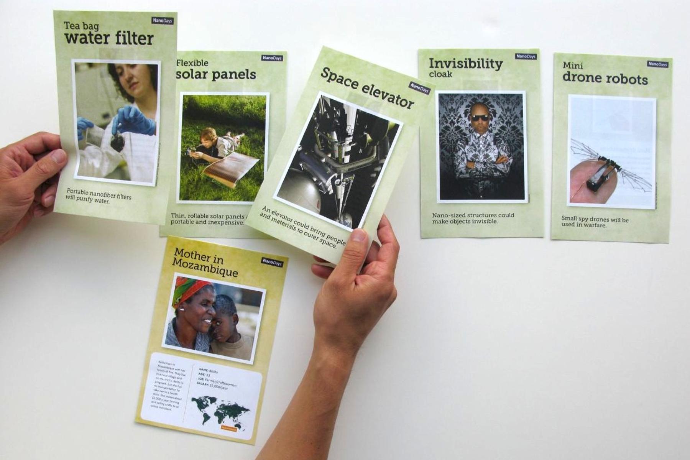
Prompt: Estimate the distance from the camera to the space elevator card at pixel (339,153).
[A] 101.5 centimeters
[B] 20.9 centimeters
[C] 59.9 centimeters
[D] 35.4 centimeters
Response: C

Prompt: For a two-finger grasp, how wide is the space elevator card at pixel (339,153)?
[A] 22.9 centimeters
[B] 75.2 centimeters
[C] 12.6 centimeters
[D] 41.5 centimeters
Response: C

Prompt: Looking at this picture, how long is the space elevator card at pixel (339,153)?
[A] 20.7 centimeters
[B] 40.8 centimeters
Response: A

